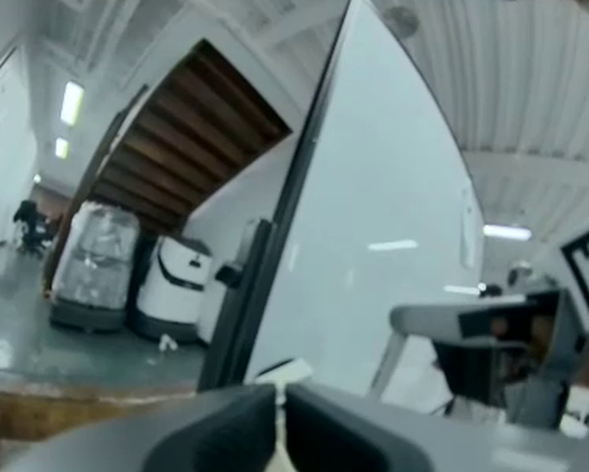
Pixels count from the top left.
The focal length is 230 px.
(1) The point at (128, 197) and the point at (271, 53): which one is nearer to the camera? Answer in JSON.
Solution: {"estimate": "point at (271, 53)"}
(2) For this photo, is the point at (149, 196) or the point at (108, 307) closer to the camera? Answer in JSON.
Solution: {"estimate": "point at (108, 307)"}
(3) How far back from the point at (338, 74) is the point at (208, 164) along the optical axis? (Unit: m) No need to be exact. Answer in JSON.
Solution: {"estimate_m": 2.2}
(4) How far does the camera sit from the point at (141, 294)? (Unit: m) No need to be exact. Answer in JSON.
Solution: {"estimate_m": 2.0}
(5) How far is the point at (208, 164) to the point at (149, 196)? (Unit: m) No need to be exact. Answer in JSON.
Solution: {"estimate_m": 0.9}
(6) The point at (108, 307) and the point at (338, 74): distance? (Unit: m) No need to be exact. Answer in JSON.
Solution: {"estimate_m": 2.3}
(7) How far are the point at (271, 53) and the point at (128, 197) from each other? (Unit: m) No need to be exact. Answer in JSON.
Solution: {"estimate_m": 2.3}
